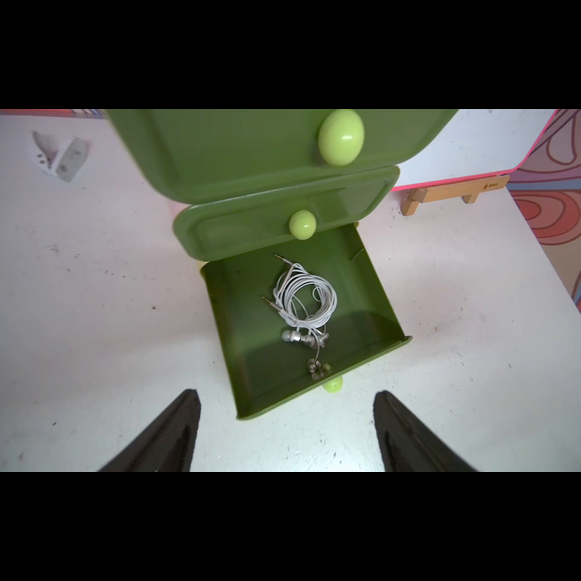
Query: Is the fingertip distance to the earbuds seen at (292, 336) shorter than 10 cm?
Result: nope
